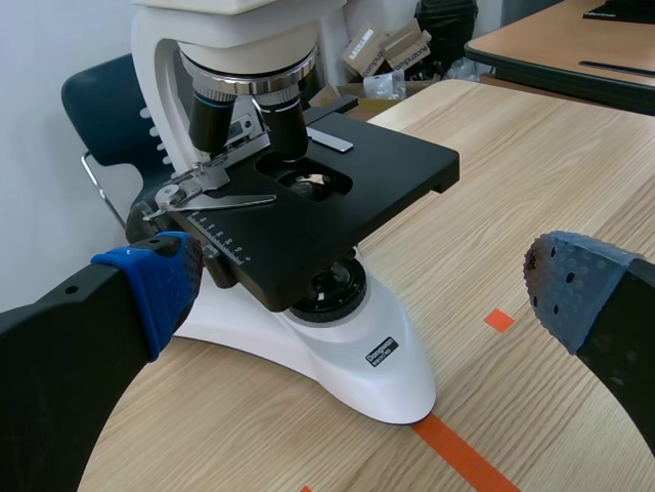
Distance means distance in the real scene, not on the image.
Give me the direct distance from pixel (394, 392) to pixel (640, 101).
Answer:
Pixel (640, 101) lies at a distance from pixel (394, 392) of about 598 millimeters.
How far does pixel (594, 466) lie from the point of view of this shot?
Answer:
Pixel (594, 466) lies at roughly 257 millimeters from the camera.
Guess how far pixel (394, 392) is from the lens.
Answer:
The camera is separated from pixel (394, 392) by 275 millimeters.
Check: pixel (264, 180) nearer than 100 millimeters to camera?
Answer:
Nope
